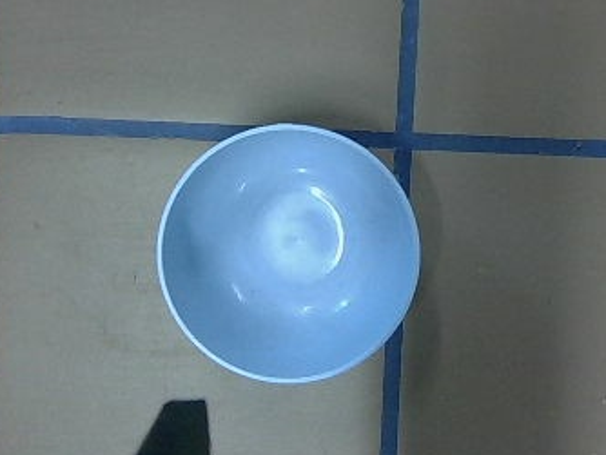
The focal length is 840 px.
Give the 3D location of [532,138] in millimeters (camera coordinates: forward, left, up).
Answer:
(478, -133, 51)

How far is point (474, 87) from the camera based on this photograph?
477mm

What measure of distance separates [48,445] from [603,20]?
41.2 centimetres

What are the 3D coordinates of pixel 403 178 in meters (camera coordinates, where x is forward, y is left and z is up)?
(0.489, -0.059, 0.029)

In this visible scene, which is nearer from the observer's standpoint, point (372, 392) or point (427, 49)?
point (427, 49)

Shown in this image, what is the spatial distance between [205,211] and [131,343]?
101 millimetres

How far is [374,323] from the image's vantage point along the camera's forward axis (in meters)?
0.46

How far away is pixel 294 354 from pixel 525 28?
22.6cm

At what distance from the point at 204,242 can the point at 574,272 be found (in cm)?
21.5

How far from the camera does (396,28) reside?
18.73 inches

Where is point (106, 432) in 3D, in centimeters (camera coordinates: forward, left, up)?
(52.6, 11.6, -12.1)

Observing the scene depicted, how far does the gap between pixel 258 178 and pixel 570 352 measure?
0.690ft

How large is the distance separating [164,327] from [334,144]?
0.516ft

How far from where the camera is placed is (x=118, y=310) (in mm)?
515

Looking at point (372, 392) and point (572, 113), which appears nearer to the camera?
point (572, 113)

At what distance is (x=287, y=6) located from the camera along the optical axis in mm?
479

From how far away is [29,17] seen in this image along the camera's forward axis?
0.49 m

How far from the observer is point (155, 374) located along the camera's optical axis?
0.52 meters

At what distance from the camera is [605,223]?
18.99 inches

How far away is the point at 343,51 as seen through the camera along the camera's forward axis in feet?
1.58
